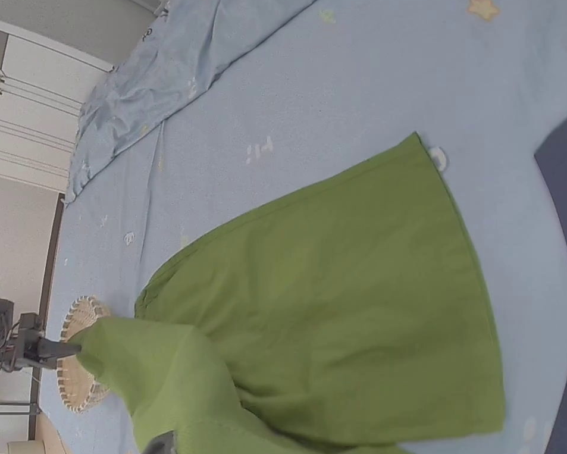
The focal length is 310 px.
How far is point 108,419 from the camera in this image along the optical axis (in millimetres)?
515

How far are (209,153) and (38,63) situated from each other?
46.43 inches

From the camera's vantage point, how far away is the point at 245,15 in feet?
1.692

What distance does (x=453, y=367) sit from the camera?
0.765ft

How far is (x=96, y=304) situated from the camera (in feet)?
1.801

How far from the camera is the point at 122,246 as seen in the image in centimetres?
67.3

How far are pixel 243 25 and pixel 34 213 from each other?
115.05 inches

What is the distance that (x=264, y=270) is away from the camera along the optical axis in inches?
15.28

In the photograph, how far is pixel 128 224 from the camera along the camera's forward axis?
68.4 cm

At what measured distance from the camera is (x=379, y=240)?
0.313 metres

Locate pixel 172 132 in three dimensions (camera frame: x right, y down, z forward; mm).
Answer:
(-238, -218, 662)

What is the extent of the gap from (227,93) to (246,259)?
0.330m

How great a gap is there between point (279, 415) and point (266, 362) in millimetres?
62

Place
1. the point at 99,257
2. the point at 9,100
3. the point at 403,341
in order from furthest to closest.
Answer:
the point at 9,100 → the point at 99,257 → the point at 403,341

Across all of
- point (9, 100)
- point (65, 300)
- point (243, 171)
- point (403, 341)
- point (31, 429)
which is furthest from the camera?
point (31, 429)

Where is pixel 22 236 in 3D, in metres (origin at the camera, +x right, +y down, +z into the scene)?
(-2.423, 0.007, 2.228)

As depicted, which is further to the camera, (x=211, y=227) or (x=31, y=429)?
(x=31, y=429)

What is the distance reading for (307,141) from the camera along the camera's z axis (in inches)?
16.14

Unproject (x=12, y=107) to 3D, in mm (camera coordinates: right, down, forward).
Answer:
(-1357, -715, 1189)

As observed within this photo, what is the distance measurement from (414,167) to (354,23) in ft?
0.788

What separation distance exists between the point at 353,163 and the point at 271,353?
0.230m

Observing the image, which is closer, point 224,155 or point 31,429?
point 224,155

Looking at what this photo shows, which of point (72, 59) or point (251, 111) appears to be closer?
point (251, 111)
